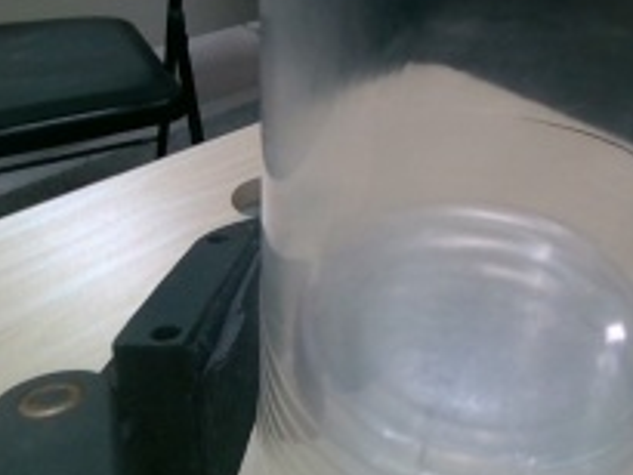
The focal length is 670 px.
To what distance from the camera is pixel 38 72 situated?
43.02 inches

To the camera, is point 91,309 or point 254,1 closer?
point 91,309

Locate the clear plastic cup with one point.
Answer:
(551, 316)

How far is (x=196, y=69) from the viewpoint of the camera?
1.815m

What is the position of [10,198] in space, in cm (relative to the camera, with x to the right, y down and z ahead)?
(-61.7, -8.0, 145.5)

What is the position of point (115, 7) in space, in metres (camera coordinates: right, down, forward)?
(-0.421, -0.491, 1.480)

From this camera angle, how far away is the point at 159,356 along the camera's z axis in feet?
0.236

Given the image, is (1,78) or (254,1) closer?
(1,78)

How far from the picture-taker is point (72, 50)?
1.161 m

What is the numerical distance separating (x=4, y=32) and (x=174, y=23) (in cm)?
33.1

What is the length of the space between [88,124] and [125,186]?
647 millimetres

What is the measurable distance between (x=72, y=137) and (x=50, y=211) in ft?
2.183

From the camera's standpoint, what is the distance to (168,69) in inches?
45.06

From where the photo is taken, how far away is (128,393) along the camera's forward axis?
7.3 centimetres

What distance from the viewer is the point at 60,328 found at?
340 mm

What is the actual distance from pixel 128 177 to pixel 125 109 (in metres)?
0.644

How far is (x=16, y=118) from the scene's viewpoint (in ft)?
3.264
